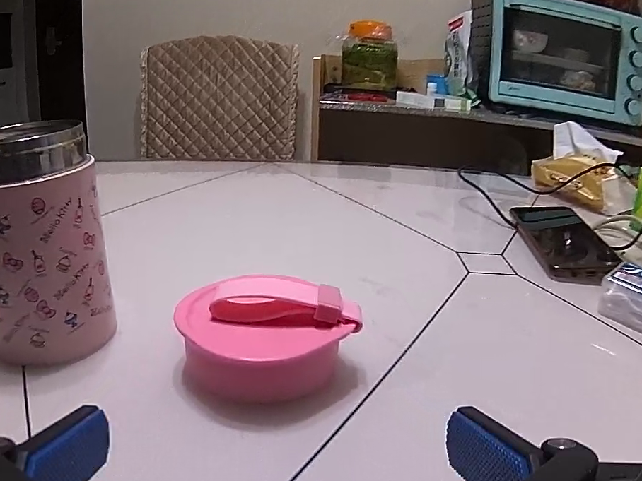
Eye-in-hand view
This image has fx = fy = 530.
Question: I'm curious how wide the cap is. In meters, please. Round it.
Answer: 0.08 meters.

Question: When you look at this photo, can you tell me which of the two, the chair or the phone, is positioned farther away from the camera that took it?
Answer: The chair.

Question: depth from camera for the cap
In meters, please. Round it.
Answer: 0.24 meters.

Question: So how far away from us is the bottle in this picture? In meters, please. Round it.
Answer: 0.25 meters.

